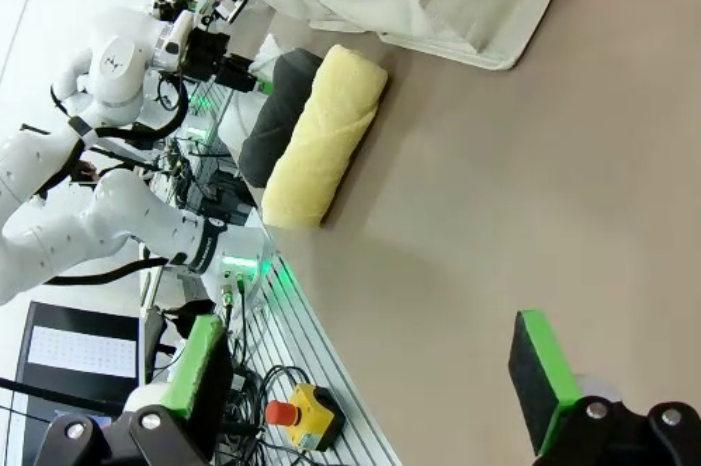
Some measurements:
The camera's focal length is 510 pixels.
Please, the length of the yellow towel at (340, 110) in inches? 8.3
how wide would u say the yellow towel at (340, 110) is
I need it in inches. 2.8
